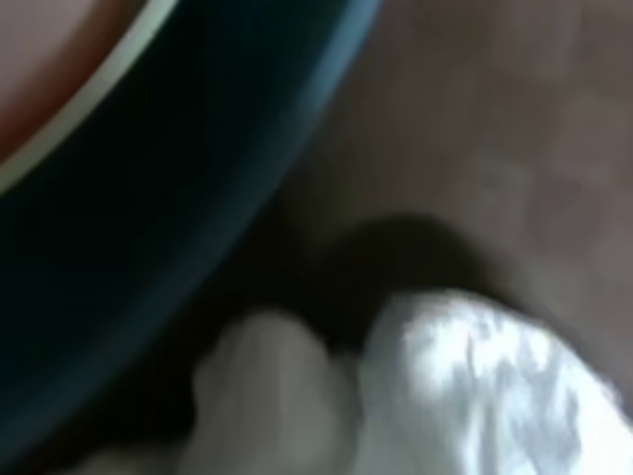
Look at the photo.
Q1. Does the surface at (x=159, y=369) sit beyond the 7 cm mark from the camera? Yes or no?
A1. Yes.

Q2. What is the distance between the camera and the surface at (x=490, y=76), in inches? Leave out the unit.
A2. 4.7

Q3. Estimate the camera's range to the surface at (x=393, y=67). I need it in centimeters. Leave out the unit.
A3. 11.8

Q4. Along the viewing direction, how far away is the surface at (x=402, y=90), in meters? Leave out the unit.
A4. 0.118

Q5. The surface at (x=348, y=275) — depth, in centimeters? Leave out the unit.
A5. 11.8

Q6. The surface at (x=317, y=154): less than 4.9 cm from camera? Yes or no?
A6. No.

